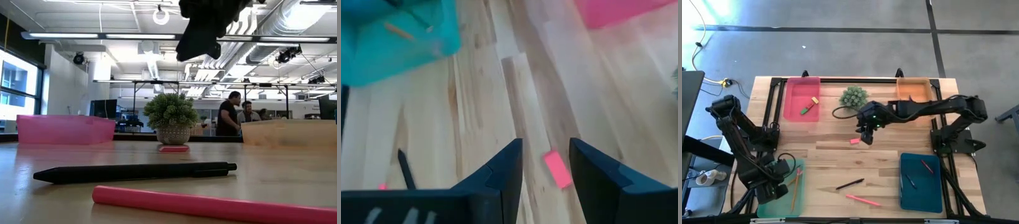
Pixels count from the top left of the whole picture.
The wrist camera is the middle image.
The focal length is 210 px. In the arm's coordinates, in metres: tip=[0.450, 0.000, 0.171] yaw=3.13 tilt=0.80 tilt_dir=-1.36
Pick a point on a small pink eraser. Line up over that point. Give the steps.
Small pink eraser: pixel (556, 169)
Going straight down, the gripper lands at: (568, 179)
Gap right in the image ≈ -0.014 m
Gap up in the image ≈ 0.013 m
Image right, in the arm's axes = (cos(yaw), sin(yaw)) = (cos(3.13), sin(3.13)) = (-1.000, 0.012)
Image up, in the arm's axes = (-sin(yaw), cos(yaw)) = (-0.012, -1.000)
Move = gap right × image right + gap up × image up = -0.014 × (-1.000, 0.012) + 0.013 × (-0.012, -1.000) = (0.014, -0.013) m
Target = tip + move = (0.450, 0.000) + (0.014, -0.013) = (0.464, -0.013) m
Length of the move = √(0.014² + (-0.013)²) = 0.019 m
Lined up before the move (within 0.02 m)? 0.019 < 0.02, so yes
